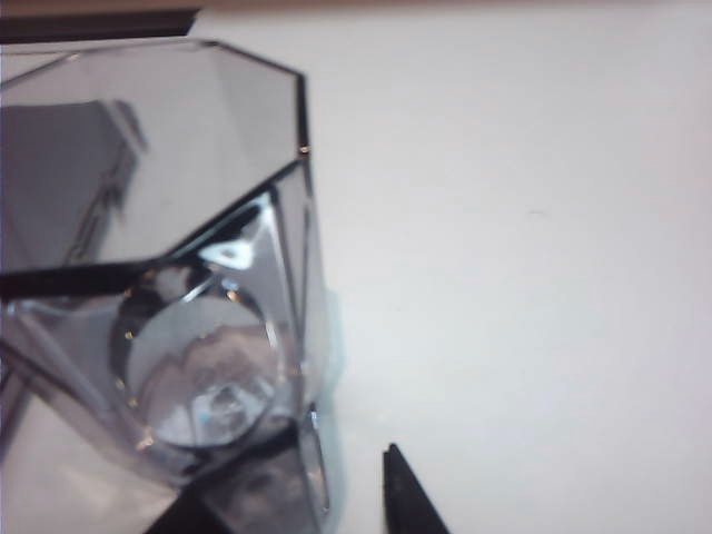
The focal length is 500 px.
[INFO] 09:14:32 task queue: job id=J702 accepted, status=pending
Please report the distance between the lens and point 592,236. Answer: Roughly 21.7 cm from the viewpoint.
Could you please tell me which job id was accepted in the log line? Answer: The job id that was accepted is J702.
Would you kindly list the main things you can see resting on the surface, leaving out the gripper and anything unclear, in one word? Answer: Cup
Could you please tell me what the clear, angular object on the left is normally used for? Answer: It is normally used for holding a drink.
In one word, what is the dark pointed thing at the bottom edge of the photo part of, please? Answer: Gripper
From where this photo was taken, how far away is the cup located at 156,221? Answer: I'd say 23.2 cm.
Can you tell how far point 299,193 is from the camera? Answer: It's roughly 24.4 cm from the lens.
